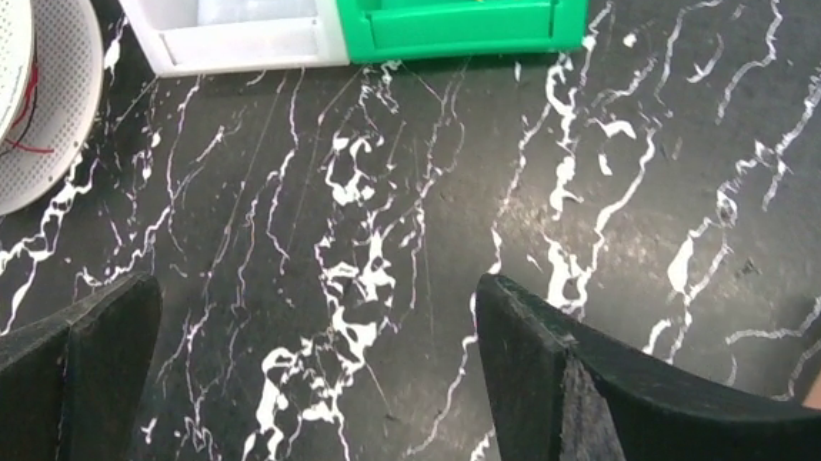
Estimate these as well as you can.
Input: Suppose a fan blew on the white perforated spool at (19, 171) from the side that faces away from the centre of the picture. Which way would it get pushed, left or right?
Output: Right
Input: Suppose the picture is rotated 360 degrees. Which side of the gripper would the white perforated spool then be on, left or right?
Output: Left
